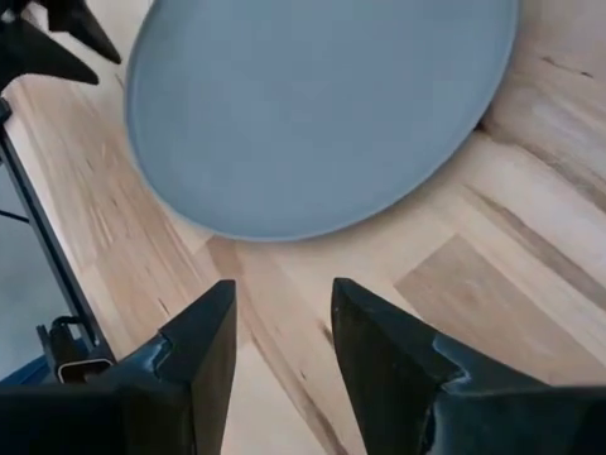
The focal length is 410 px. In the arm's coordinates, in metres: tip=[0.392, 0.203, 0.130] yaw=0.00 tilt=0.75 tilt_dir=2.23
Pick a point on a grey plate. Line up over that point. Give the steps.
Grey plate: at (306, 101)
Where the gripper would land: (396, 306)
Error right in the picture ≈ -0.048 m
Error up in the picture ≈ 0.133 m
Picture right, in the arm's axes = (cos(yaw), sin(yaw)) = (cos(0.00), sin(0.00)) = (1.000, 0.000)
Picture up, in the arm's axes = (-sin(yaw), cos(yaw)) = (0.000, 1.000)
Move = error right * picture right + error up * picture up = -0.048 * (1.000, 0.000) + 0.133 * (0.000, 1.000) = (-0.048, 0.133) m
Target = tip + move = (0.392, 0.203) + (-0.048, 0.133) = (0.344, 0.336) m
Distance to move = sqrt((-0.048)^2 + 0.133^2) = 0.141 m
Lined up to begin with (within 0.02 m)? 0.141 >= 0.02, so no
